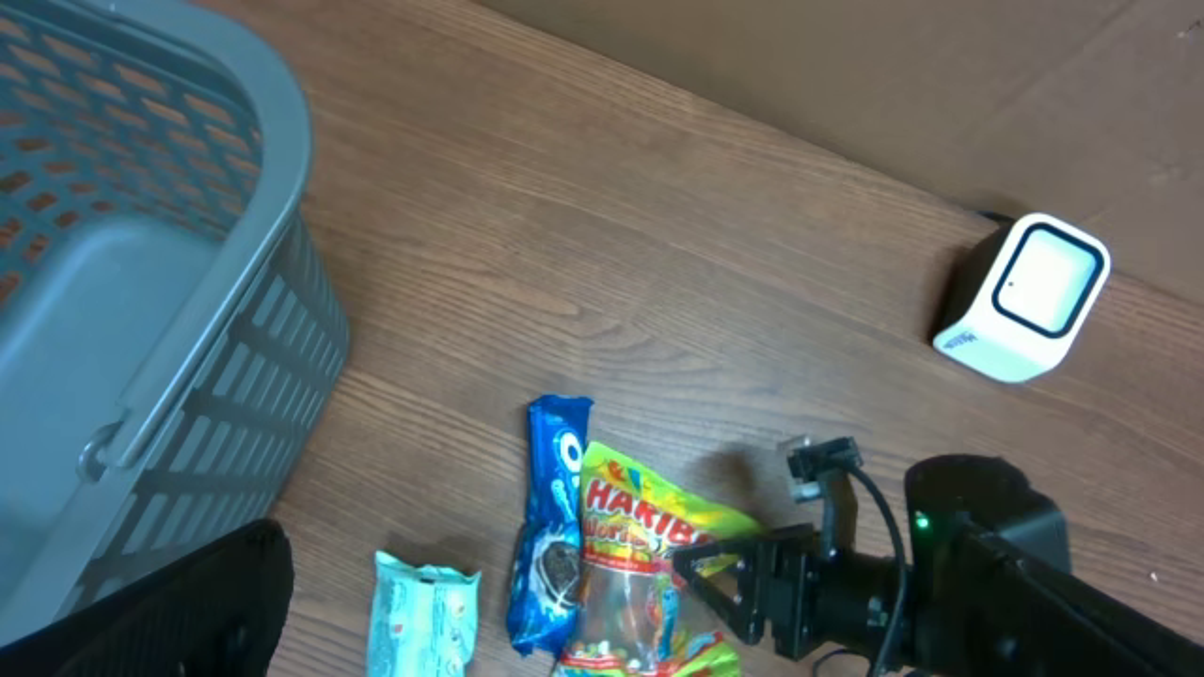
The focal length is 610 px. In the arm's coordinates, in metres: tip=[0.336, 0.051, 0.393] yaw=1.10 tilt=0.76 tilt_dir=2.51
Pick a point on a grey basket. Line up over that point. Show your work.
Grey basket: at (123, 486)
Going straight down, the gripper lands at: (525, 530)
Gap right in the image ≈ -0.148 m
Gap up in the image ≈ 0.015 m
Image right, in the arm's axes = (cos(yaw), sin(yaw)) = (cos(1.10), sin(1.10)) = (0.454, 0.891)
Image up, in the arm's axes = (-sin(yaw), cos(yaw)) = (-0.891, 0.454)
Move = gap right · image right + gap up · image up = -0.148 · (0.454, 0.891) + 0.015 · (-0.891, 0.454) = (-0.081, -0.125) m
Target = tip + move = (0.336, 0.051) + (-0.081, -0.125) = (0.255, -0.074) m
Length of the move = √((-0.081)² + (-0.125)²) = 0.149 m
Lined up to begin with (within 0.02 m)? 0.149 ≥ 0.02, so no
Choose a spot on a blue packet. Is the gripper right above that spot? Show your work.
Blue packet: at (540, 619)
Going straight down, the gripper lands at: (525, 530)
Gap right in the image ≈ 0.013 m
Gap up in the image ≈ -0.059 m
Image right, in the arm's axes = (cos(yaw), sin(yaw)) = (cos(1.10), sin(1.10)) = (0.454, 0.891)
Image up, in the arm's axes = (-sin(yaw), cos(yaw)) = (-0.891, 0.454)
Move = gap right · image right + gap up · image up = 0.013 · (0.454, 0.891) + (-0.059) · (-0.891, 0.454) = (0.058, -0.015) m
Target = tip + move = (0.336, 0.051) + (0.058, -0.015) = (0.394, 0.036) m
Length of the move = √(0.058² + (-0.015)²) = 0.060 m
Lined up (within 0.02 m)? 0.060 ≥ 0.02, so no
